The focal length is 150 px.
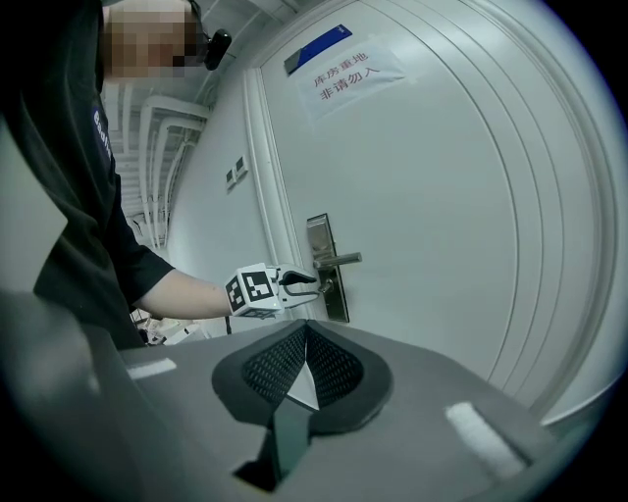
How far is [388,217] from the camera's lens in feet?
1.04

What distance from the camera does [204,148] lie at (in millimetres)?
850

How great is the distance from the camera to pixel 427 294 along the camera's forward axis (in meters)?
0.29

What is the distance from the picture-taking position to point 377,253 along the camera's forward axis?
350mm

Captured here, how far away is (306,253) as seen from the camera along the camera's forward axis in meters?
0.47

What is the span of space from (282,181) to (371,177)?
294mm

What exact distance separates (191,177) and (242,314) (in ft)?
5.05

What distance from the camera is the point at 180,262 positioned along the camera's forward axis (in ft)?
6.88

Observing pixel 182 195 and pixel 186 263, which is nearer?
pixel 182 195

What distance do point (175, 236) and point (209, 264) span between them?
1.96 metres

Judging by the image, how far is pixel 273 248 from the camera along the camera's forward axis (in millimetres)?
520

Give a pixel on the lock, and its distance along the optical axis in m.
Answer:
[325, 265], 0.387 m

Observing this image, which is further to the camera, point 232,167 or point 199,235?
point 199,235

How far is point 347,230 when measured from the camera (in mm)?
382

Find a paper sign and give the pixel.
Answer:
(348,69)

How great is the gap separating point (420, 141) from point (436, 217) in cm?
17.0

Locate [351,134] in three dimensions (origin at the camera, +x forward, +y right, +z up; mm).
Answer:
(319, 98, 293)

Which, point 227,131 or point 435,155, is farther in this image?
point 227,131

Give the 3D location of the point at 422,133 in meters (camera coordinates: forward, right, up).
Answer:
(0.231, 0.238, 0.252)
